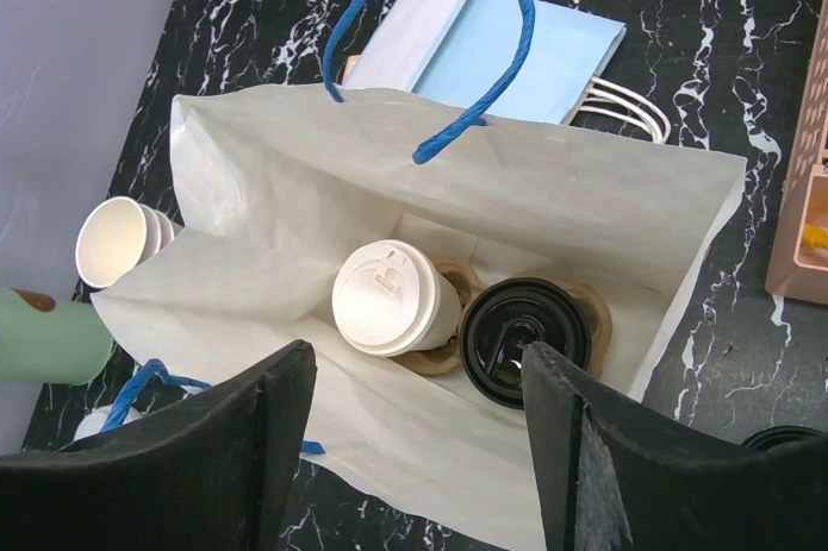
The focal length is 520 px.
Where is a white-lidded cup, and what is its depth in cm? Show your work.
Position in the image: (397, 304)
Edges: (383, 240), (405, 351)
Size in the image = √((405 - 383)² + (351 - 240)²) = 113 px
Actual size ≈ 8.5 cm
Depth = focal length · actual size / size in the image = 520 · 8.5 / 113 = 39.1 cm
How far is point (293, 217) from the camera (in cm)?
35.1
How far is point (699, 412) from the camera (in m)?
0.406
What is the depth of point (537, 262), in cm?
44.8
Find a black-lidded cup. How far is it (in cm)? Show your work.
Position in the image: (523, 312)
Edges: (467, 372), (577, 303)
Size in the image = √((577 - 467)² + (372 - 303)²) = 130 px
Actual size ≈ 8.7 cm
Depth = focal length · actual size / size in the image = 520 · 8.7 / 130 = 34.8 cm
